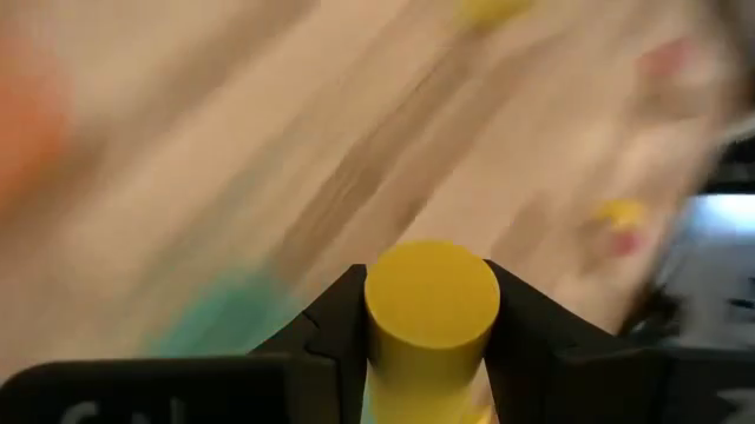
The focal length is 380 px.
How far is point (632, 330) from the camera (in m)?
0.470
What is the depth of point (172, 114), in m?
0.238
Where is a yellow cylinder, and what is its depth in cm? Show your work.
Position in the image: (431, 284)
Opposite edges: (371, 332), (488, 332)
Apparent span = 488 - 371 = 117 px
Real span ≈ 2.5 cm
Distance = focal length * real span / apparent span = 380 * 2.5 / 117 = 8.1 cm
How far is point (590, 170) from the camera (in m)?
0.424
